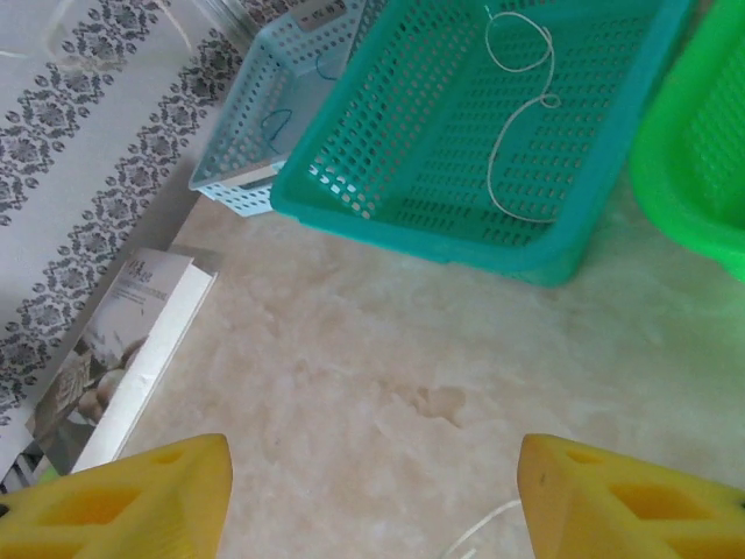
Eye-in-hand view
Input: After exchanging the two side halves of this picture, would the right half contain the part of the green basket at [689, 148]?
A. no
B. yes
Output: A
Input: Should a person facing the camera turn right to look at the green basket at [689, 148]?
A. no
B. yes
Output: A
